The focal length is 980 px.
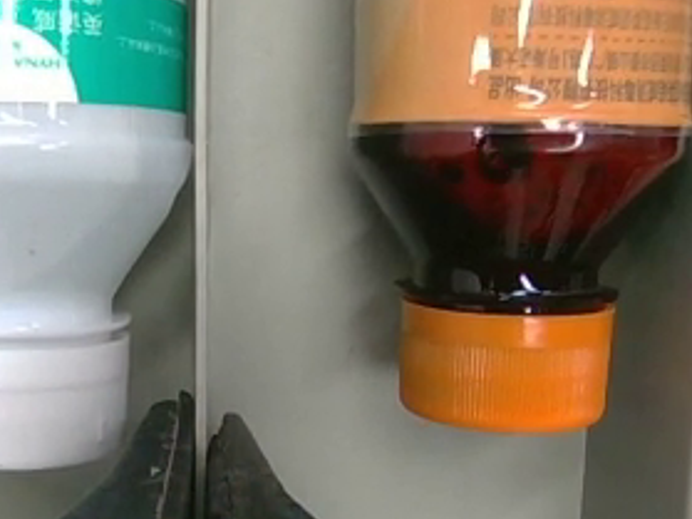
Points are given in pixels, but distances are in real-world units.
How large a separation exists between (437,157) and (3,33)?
5.5 centimetres

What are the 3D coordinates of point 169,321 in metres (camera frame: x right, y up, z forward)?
(-0.029, -0.010, 0.159)

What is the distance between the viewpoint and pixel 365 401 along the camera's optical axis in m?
0.165

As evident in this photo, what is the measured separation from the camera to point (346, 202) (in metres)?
0.161

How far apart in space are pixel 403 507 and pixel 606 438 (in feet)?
0.115

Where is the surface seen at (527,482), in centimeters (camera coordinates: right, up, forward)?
(3.1, -3.8, 17.0)

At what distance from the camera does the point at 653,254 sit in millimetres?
147

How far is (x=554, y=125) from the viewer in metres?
0.120

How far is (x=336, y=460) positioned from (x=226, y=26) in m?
0.074

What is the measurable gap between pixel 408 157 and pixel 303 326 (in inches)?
1.79

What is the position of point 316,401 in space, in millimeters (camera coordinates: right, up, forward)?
(-5, -24, 163)

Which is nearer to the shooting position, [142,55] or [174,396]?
[142,55]

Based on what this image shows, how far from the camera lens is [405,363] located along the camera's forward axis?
138mm

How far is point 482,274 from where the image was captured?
0.131 m

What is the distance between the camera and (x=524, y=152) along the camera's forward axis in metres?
0.121

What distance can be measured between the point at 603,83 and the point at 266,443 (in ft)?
0.260

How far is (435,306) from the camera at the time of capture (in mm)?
132

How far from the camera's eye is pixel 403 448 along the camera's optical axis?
0.546 feet

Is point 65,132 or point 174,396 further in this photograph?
point 174,396

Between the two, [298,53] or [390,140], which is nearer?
[390,140]
